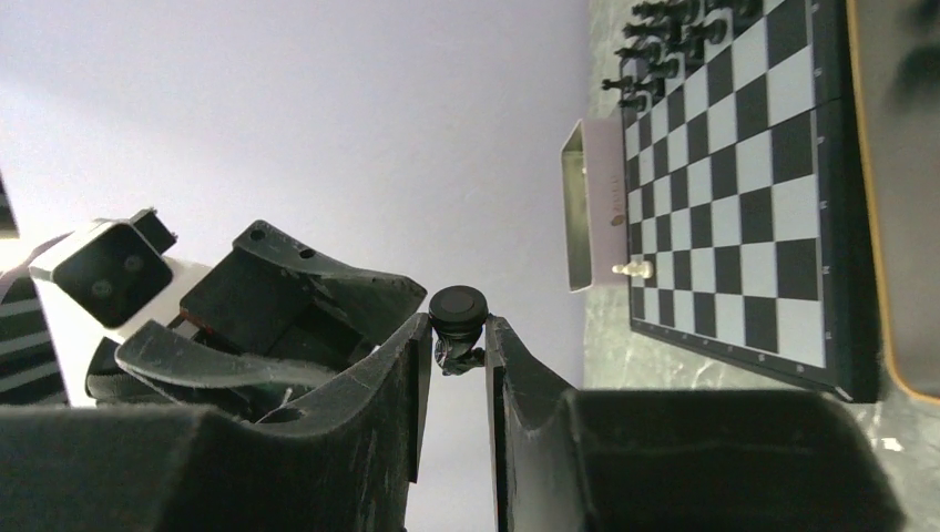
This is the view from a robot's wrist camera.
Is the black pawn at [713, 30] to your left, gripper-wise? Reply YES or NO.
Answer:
NO
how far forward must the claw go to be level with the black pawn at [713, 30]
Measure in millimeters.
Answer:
236 mm
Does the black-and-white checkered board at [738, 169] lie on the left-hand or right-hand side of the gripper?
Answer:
right
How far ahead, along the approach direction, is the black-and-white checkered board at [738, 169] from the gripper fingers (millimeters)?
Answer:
157 mm
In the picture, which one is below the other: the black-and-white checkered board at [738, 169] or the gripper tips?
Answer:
the gripper tips
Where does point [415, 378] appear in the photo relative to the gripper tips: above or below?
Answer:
below
